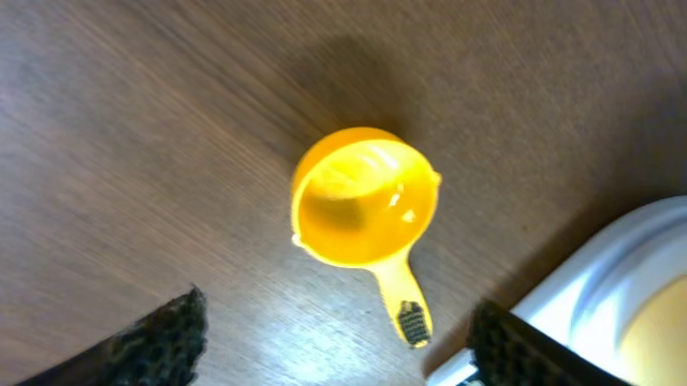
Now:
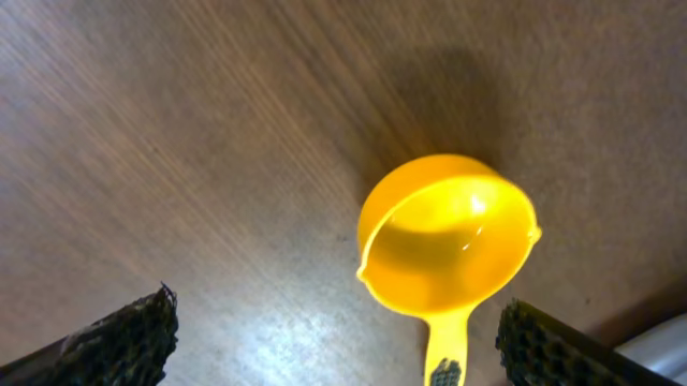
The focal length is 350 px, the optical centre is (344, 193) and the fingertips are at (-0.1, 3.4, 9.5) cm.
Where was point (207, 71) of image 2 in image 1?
[138, 103]
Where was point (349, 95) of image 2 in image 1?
[260, 97]
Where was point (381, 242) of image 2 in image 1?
[312, 211]
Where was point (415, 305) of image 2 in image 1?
[358, 258]
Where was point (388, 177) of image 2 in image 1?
[303, 157]
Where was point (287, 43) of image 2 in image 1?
[196, 67]
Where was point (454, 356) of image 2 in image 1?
[411, 297]
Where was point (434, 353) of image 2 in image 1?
[390, 297]
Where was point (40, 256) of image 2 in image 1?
[46, 283]
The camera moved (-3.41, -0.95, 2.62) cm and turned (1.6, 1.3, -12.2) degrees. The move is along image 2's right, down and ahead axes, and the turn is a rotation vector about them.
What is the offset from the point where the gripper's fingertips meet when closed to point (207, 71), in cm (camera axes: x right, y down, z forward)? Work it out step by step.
Match in image 1: (138, 103)
Lens distortion: small
With the camera's turn undone = (138, 103) rotated by (-1.6, -1.3, 12.2) degrees = (152, 70)
Parallax in x = 152 − 207 = -55 px
Pixels from centre = 152 − 344 = -192 px
Depth = (focal length × move right − pixels from centre × move ahead) ÷ parallax = (350 × (-3.41) − (-192) × 2.62) ÷ (-55) = (-1193.5 − (-503.04)) ÷ (-55) = -690.46 ÷ (-55) = 12.6 cm
Right of the camera = (x − centre x) × depth ÷ focal length = (207 − 344) × 12.6 ÷ 350 = -4.9 cm
Down from the camera = (y − centre y) × depth ÷ focal length = (71 − 193) × 12.6 ÷ 350 = -4.4 cm
Offset = (right, down, depth) − fingertips = (-4.9, -4.4, 12.6) − (-0.1, 3.4, 9.5) = (-4.8, -7.8, 3.1) cm
Between the fingers? no
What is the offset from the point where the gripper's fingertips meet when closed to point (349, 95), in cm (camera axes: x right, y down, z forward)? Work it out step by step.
Match in image 1: (260, 97)
Lens distortion: small
With the camera's turn undone = (260, 97) rotated by (-1.6, -1.3, 12.2) degrees = (273, 91)
Parallax in x = 273 − 349 = -76 px
Pixels from centre = 273 − 344 = -71 px
Depth = (focal length × move right − pixels from centre × move ahead) ÷ parallax = (350 × (-3.41) − (-71) × 2.62) ÷ (-76) = (-1193.5 − (-186.02)) ÷ (-76) = -1007.48 ÷ (-76) = 13.3 cm
Right of the camera = (x − centre x) × depth ÷ focal length = (349 − 344) × 13.3 ÷ 350 = 0.2 cm
Down from the camera = (y − centre y) × depth ÷ focal length = (95 − 193) × 13.3 ÷ 350 = -3.7 cm
Offset = (right, down, depth) − fingertips = (0.2, -3.7, 13.3) − (-0.1, 3.4, 9.5) = (0.3, -7.1, 3.8) cm
Between the fingers? no
